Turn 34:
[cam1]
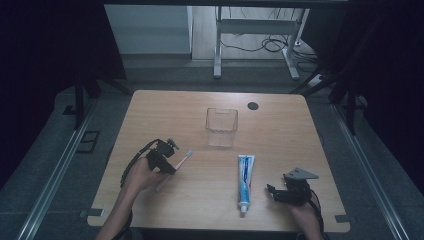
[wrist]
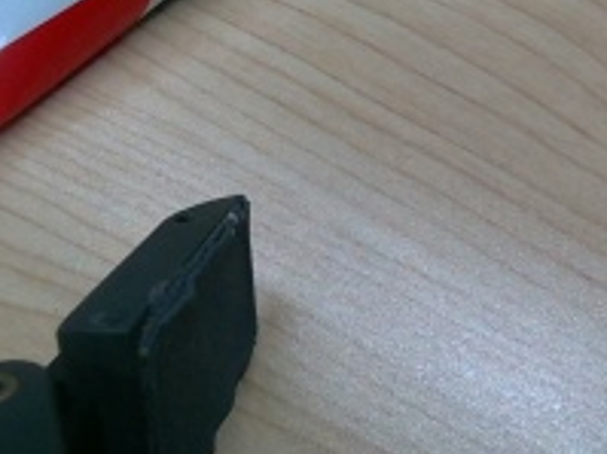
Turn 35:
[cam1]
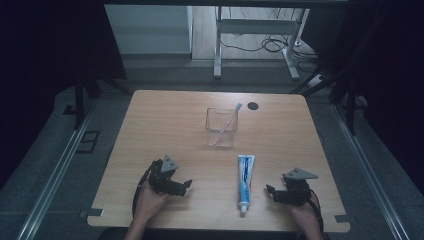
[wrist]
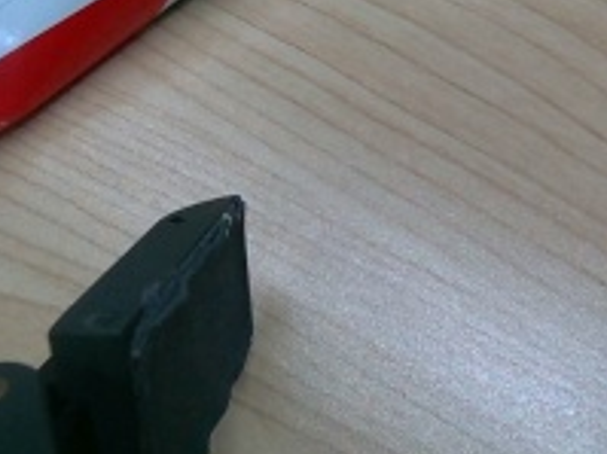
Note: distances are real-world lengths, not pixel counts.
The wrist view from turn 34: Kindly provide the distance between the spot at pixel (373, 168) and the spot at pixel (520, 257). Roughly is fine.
About 3 centimeters, straight-line.

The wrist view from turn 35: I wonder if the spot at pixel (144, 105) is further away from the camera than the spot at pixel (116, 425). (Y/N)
Y

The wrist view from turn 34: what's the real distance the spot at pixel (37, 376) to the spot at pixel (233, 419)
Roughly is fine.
That's roughly 4 centimeters.

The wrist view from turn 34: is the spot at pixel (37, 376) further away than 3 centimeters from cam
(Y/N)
Y

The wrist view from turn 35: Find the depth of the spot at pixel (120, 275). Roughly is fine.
7 centimeters, roughly.

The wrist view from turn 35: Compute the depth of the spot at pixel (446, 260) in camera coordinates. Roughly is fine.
Close to 11 centimeters.

